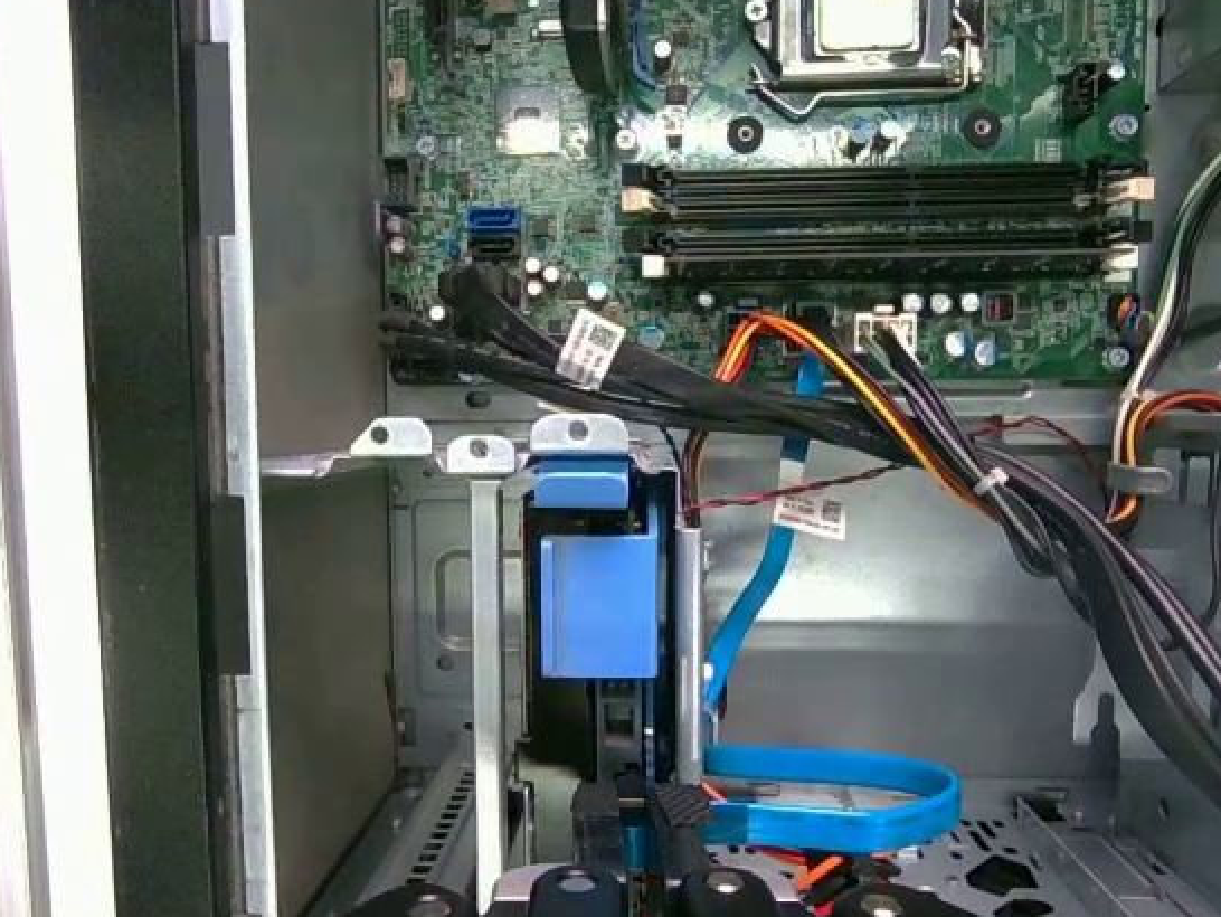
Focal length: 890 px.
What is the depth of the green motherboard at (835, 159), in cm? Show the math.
Real size ≈ 23.8 cm
Edge pixels: (387, 159), (1141, 159)
Size in the image = 1141 - 387 = 754 px
Distance = focal length * real size / size in the image = 890 * 23.8 / 754 = 28.1 cm
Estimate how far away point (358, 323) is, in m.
0.27
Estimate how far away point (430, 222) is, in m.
0.30
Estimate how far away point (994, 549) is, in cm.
30.9
